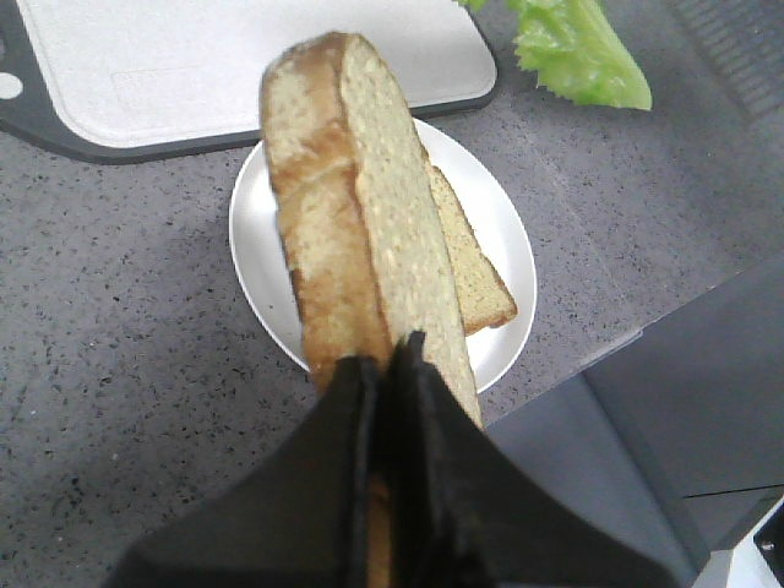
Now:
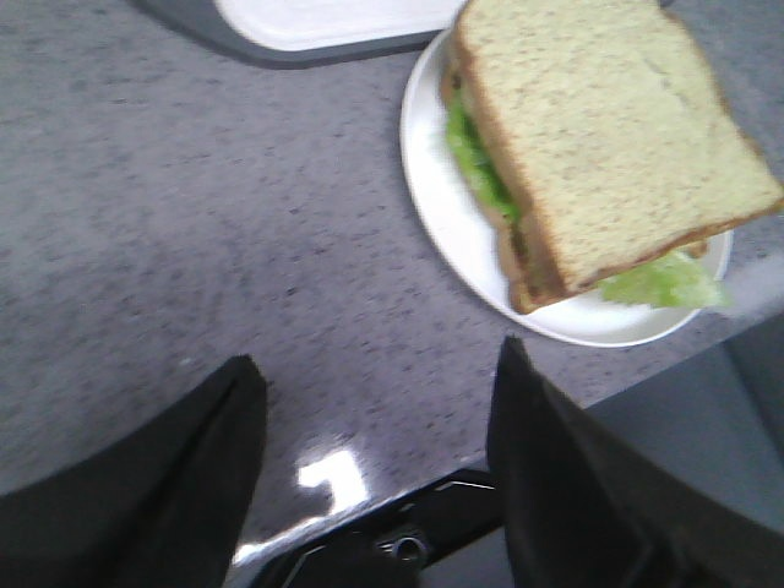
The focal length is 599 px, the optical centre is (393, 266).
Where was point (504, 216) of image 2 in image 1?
hidden
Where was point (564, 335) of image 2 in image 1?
hidden
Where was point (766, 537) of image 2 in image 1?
on the gripper
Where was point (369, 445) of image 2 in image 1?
hidden
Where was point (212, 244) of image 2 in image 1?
[25, 333]
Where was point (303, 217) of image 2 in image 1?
[126, 303]
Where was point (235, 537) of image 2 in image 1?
on the gripper
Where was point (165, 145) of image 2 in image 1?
out of view
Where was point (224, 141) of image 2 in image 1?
[46, 233]
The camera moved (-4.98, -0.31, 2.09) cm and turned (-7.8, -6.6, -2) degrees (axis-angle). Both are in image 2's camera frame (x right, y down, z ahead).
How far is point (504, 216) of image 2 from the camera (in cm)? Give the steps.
Same point in image 1: hidden, so can't triangulate
Estimated depth ≈ 27.7 cm
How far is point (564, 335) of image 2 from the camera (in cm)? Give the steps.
Same point in image 1: hidden, so can't triangulate
Estimated depth ≈ 27.6 cm
